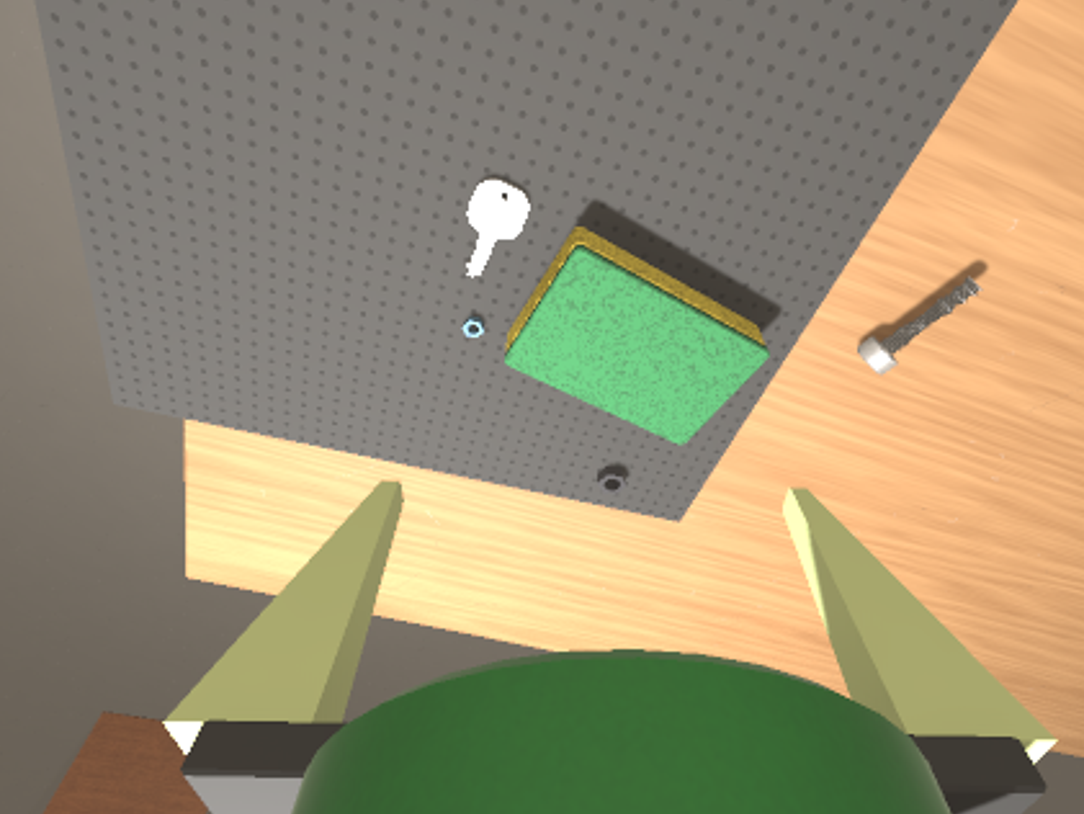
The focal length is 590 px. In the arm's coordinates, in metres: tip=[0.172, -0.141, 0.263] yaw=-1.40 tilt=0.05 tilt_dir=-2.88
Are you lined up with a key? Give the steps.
Key: pixel (495, 217)
Going straight down, the gripper lands at: (577, 170)
Error right in the image ≈ -0.037 m
Error up in the image ≈ -0.021 m
Image right, in the arm's axes = (cos(yaw), sin(yaw)) = (cos(-1.40), sin(-1.40)) = (0.170, -0.985)
Image up, in the arm's axes = (-sin(yaw), cos(yaw)) = (0.985, 0.170)
Move = error right · image right + error up · image up = -0.037 · (0.170, -0.985) + (-0.021) · (0.985, 0.170) = (-0.027, 0.033) m
Goal = tip + move = (0.172, -0.141) + (-0.027, 0.033) = (0.145, -0.108) m
Distance to move = √((-0.027)² + 0.033²) = 0.043 m
Lined up (within 0.02 m)? 0.043 ≥ 0.02, so no
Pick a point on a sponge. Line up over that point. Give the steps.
Sponge: pixel (632, 338)
Going straight down, the gripper lands at: (577, 170)
Error right in the image ≈ 0.028 m
Error up in the image ≈ -0.071 m
Image right, in the arm's axes = (cos(yaw), sin(yaw)) = (cos(-1.40), sin(-1.40)) = (0.170, -0.985)
Image up, in the arm's axes = (-sin(yaw), cos(yaw)) = (0.985, 0.170)
Move = error right · image right + error up · image up = 0.028 · (0.170, -0.985) + (-0.071) · (0.985, 0.170) = (-0.065, -0.040) m
Goal = tip + move = (0.172, -0.141) + (-0.065, -0.040) = (0.107, -0.181) m
Distance to move = √((-0.065)² + (-0.040)²) = 0.076 m
Lined up already (within 0.02 m)? 0.076 ≥ 0.02, so no
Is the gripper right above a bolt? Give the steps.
Bolt: pixel (907, 331)
Going straight down, the gripper lands at: (577, 170)
Error right in the image ≈ 0.170 m
Error up in the image ≈ -0.074 m
Image right, in the arm's axes = (cos(yaw), sin(yaw)) = (cos(-1.40), sin(-1.40)) = (0.170, -0.985)
Image up, in the arm's axes = (-sin(yaw), cos(yaw)) = (0.985, 0.170)
Move = error right · image right + error up · image up = 0.170 · (0.170, -0.985) + (-0.074) · (0.985, 0.170) = (-0.044, -0.180) m
Goal = tip + move = (0.172, -0.141) + (-0.044, -0.180) = (0.128, -0.321) m
Distance to move = √((-0.044)² + (-0.180)²) = 0.185 m
Lined up (within 0.02 m)? 0.185 ≥ 0.02, so no
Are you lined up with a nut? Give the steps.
Nut: pixel (611, 475)
Going straight down, the gripper lands at: (577, 170)
Error right in the image ≈ 0.028 m
Error up in the image ≈ -0.184 m
Image right, in the arm's axes = (cos(yaw), sin(yaw)) = (cos(-1.40), sin(-1.40)) = (0.170, -0.985)
Image up, in the arm's axes = (-sin(yaw), cos(yaw)) = (0.985, 0.170)
Move = error right · image right + error up · image up = 0.028 · (0.170, -0.985) + (-0.184) · (0.985, 0.170) = (-0.176, -0.059) m
Goal = tip + move = (0.172, -0.141) + (-0.176, -0.059) = (-0.004, -0.200) m
Distance to move = √((-0.176)² + (-0.059)²) = 0.186 m
Lined up (within 0.02 m)? 0.186 ≥ 0.02, so no
